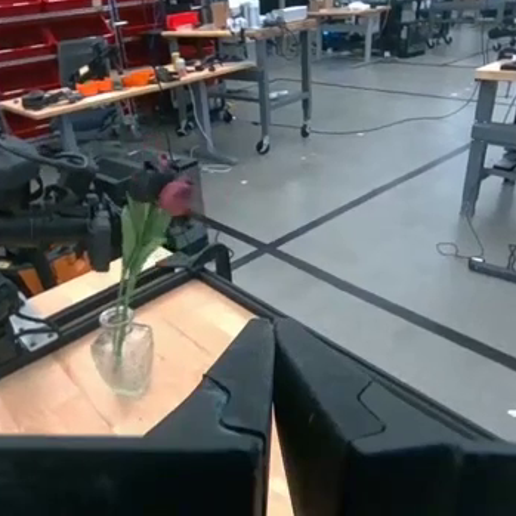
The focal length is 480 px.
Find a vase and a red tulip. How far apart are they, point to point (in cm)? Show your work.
Vase: pixel (123, 346), depth ≈ 64.6 cm
Red tulip: pixel (178, 189), depth ≈ 52.7 cm
Offset across the image ≈ 21.4 cm
Depth offset = 64.6 − 52.7 = 11.9 cm
Straight-line distance = √(offset across the image² + depth offset²) = √(21.4² + 11.9²) = 24.5 cm
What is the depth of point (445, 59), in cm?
646.4
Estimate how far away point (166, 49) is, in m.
4.545
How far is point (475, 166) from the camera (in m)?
2.739
